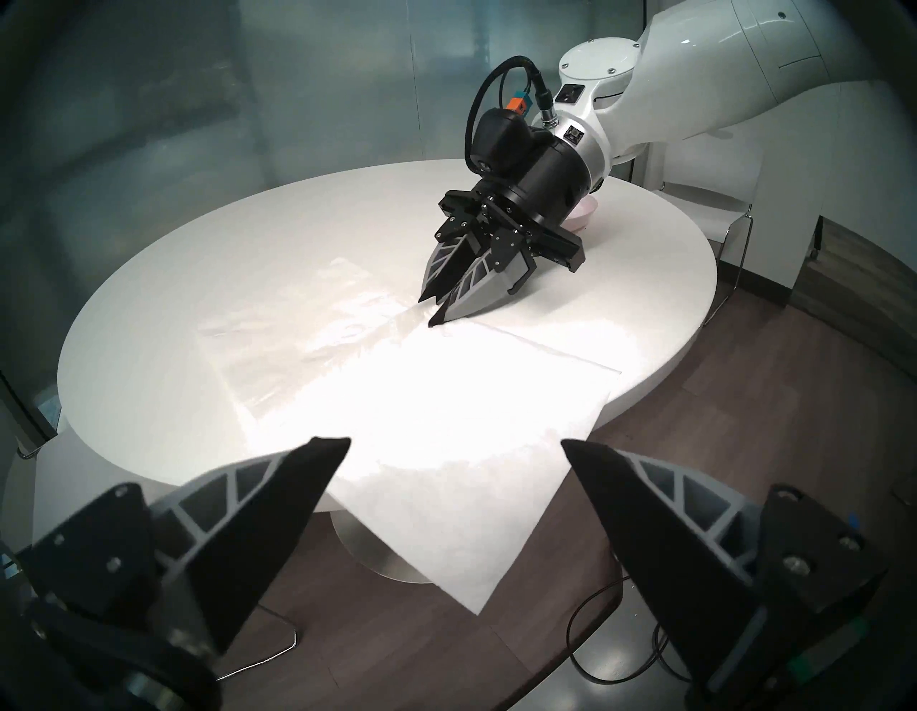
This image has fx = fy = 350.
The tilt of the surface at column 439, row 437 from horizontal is 0 deg.
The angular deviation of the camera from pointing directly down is 50 deg.
